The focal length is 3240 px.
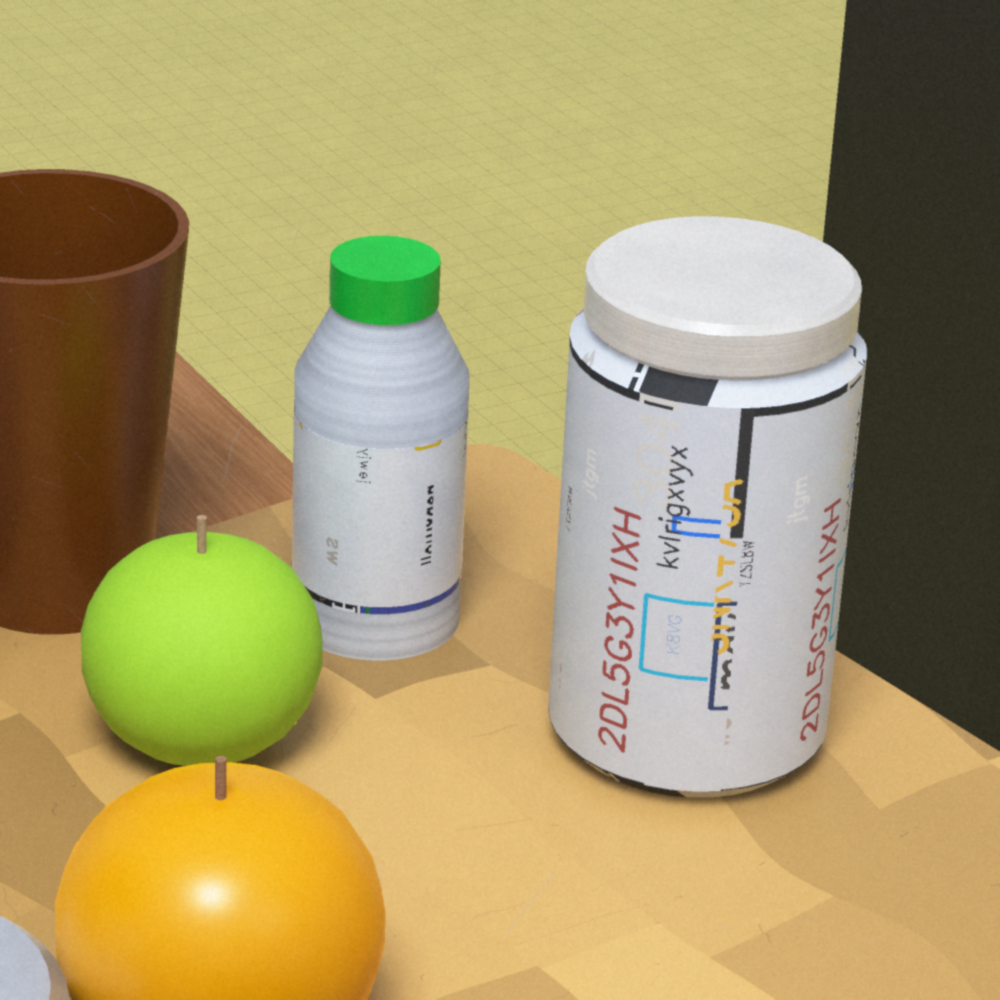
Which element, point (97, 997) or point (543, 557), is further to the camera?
point (543, 557)

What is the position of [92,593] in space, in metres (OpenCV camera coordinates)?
(-0.114, 0.026, 0.911)

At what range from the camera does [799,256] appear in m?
0.83

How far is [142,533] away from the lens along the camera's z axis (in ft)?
3.00

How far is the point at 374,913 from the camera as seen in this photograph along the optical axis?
729mm

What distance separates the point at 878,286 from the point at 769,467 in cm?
124.5

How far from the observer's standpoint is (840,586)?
0.85 m

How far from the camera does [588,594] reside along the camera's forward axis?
2.747 feet

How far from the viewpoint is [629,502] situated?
2.675ft

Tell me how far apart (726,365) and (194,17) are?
8.306 ft

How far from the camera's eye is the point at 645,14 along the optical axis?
130.73 inches

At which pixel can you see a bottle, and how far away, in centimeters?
[381,455], 87.9 centimeters

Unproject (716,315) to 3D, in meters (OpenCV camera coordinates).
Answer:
(0.053, -0.045, 0.794)

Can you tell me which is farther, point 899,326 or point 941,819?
point 899,326

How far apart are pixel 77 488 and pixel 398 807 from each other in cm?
12.9

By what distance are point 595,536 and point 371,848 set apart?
0.10 m

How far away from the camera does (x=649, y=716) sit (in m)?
0.84

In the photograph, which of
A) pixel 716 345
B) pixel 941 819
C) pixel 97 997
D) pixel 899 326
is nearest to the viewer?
pixel 97 997
